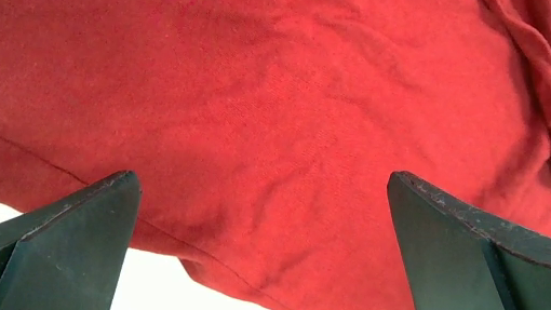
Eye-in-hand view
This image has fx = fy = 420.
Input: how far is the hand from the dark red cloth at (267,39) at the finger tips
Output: 7.8 centimetres
